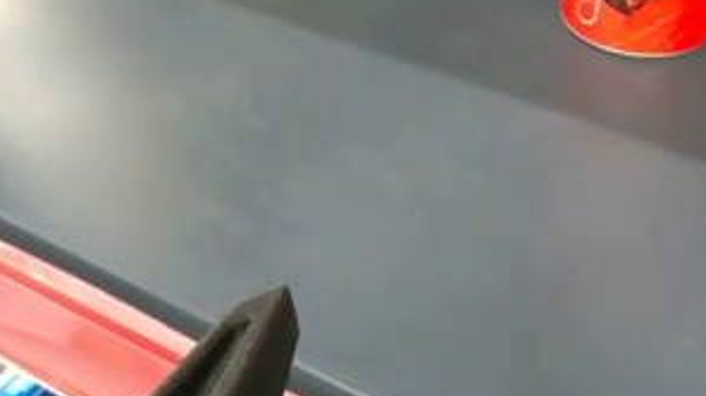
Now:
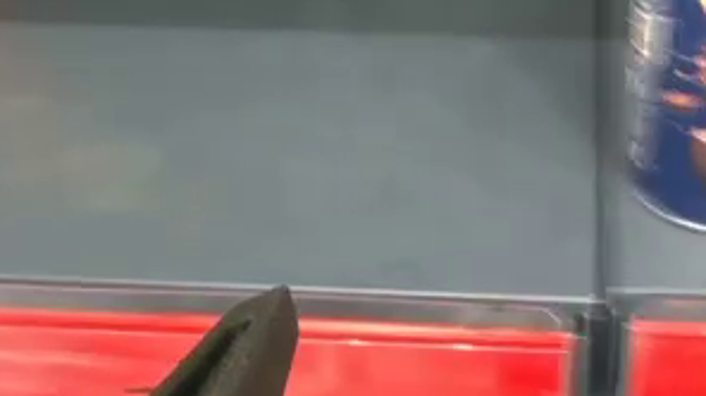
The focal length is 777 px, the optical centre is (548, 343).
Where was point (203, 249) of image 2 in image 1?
out of view
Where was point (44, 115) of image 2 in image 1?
out of view
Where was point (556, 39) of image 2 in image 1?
out of view
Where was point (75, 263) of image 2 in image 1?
out of view
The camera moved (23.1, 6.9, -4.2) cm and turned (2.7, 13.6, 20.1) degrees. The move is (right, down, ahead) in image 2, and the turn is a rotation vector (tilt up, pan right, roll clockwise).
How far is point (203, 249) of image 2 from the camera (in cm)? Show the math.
Match in image 1: out of view, so can't triangulate
Depth: about 25.2 cm
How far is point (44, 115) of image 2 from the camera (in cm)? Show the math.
Match in image 1: out of view, so can't triangulate
Depth: about 29.3 cm
